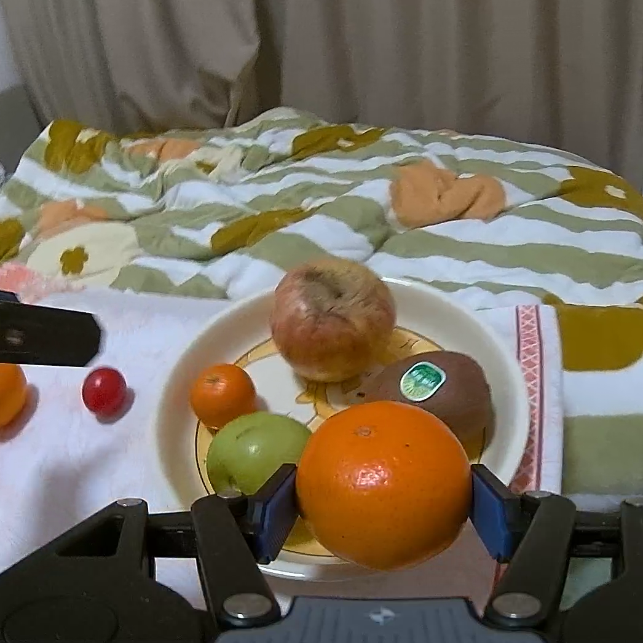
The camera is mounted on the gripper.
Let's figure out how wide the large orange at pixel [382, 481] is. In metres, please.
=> Approximately 0.048 m.
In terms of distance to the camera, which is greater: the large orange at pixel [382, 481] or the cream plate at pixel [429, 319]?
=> The cream plate is more distant.
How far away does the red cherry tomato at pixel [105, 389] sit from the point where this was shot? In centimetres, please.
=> Maybe 25.8 cm.
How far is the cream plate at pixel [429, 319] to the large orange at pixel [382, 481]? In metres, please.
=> About 0.188 m apart.
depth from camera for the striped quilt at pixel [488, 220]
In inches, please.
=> The camera is 30.6 in from the striped quilt at pixel [488, 220].
